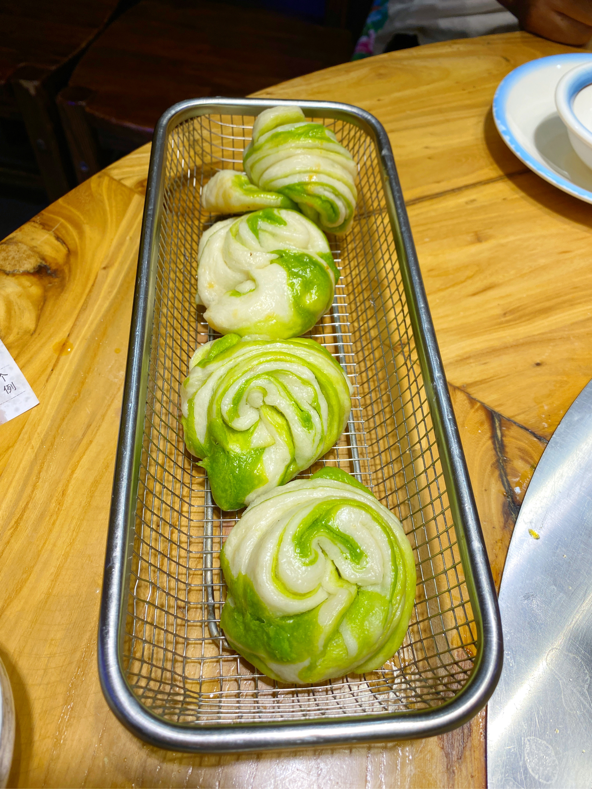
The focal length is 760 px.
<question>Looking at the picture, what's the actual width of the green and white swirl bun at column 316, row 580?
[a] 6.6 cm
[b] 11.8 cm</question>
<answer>[a]</answer>
